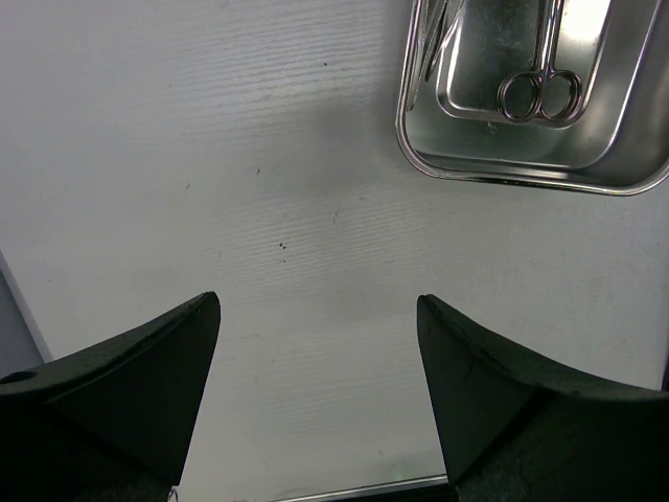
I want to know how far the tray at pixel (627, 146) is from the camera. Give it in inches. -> 9.7 inches
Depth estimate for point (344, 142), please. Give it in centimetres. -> 25.4 centimetres
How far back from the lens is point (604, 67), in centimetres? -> 24.2 centimetres
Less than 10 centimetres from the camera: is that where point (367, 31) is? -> no
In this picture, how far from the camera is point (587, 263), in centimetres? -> 28.8 centimetres
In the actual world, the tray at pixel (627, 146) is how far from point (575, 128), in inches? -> 1.3 inches
